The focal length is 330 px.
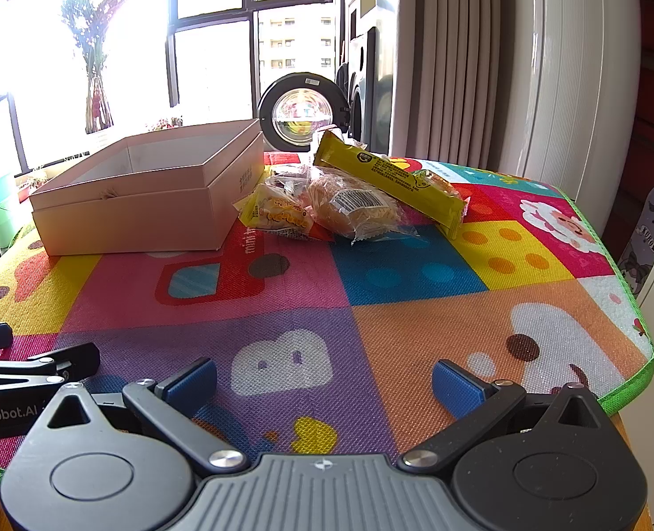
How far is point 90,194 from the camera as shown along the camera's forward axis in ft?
0.696

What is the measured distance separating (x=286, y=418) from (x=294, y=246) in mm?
144

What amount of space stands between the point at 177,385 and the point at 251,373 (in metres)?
0.062

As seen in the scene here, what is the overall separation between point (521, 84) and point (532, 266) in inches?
26.25

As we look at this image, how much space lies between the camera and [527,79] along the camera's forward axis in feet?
1.933

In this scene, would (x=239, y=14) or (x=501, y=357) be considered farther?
(x=239, y=14)

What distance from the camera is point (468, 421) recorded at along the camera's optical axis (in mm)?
66

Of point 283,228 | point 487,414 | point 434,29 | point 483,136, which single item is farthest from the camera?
point 483,136

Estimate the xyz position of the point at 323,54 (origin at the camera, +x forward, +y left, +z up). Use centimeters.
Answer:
(219.7, 2.4, 165.3)

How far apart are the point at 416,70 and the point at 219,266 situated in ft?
2.425

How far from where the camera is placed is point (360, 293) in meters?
0.206

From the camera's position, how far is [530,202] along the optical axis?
356 mm

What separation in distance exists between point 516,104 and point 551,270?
65.6 cm

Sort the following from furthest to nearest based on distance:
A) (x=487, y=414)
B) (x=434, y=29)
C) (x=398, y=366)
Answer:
(x=434, y=29), (x=398, y=366), (x=487, y=414)

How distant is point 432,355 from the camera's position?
0.163m

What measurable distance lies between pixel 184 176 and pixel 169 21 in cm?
285.1

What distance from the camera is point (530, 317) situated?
185 millimetres

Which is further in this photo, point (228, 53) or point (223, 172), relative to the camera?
point (228, 53)

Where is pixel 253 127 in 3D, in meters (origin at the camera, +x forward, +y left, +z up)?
(0.344, 0.082, 0.157)

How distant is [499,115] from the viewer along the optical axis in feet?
2.460

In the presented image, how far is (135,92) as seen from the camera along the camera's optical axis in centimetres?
211.6

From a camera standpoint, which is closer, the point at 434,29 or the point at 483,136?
the point at 434,29

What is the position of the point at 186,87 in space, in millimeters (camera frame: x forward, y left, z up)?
(2241, 1133, 1472)
